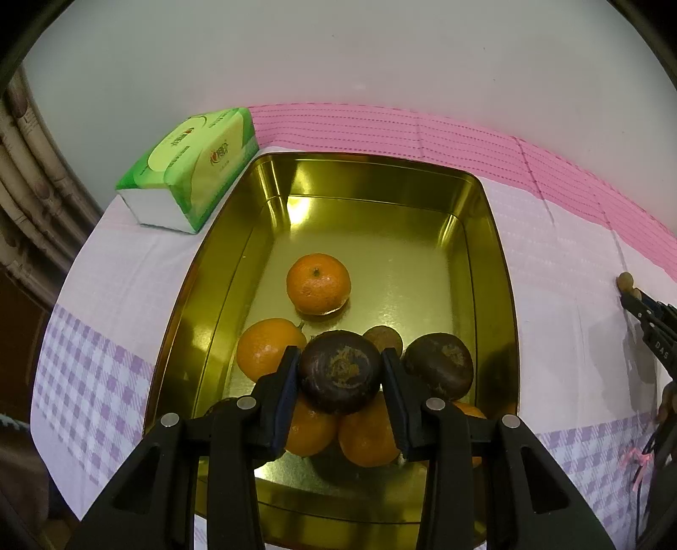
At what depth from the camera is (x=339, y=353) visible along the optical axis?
0.339ft

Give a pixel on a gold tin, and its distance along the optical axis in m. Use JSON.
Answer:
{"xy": [493, 237], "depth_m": 0.140}

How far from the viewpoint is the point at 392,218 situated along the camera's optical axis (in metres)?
0.203

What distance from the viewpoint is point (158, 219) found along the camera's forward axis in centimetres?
20.0

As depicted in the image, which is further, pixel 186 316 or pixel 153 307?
pixel 153 307

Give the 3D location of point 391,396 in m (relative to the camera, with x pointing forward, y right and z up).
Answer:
(0.088, 0.019, -0.040)

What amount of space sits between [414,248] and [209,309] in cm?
15.1

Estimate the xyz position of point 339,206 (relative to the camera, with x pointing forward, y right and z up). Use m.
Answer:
(0.210, 0.000, 0.067)

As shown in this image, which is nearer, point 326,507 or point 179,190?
point 326,507

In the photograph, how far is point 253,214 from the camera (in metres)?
0.194

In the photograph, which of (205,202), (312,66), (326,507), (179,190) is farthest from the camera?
(312,66)

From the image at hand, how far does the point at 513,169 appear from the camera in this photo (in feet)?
0.811

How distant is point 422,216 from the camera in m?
0.204

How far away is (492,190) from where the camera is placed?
0.742ft

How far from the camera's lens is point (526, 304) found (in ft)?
0.542

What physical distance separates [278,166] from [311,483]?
0.224 meters

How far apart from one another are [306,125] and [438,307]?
0.898 feet

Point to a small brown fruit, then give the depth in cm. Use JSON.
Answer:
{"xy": [384, 337], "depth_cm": 13.7}

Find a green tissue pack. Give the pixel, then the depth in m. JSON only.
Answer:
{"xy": [193, 163], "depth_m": 0.173}

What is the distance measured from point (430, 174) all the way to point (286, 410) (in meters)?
0.180

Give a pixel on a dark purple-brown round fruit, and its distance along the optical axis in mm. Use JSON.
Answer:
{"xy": [339, 370], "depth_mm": 100}
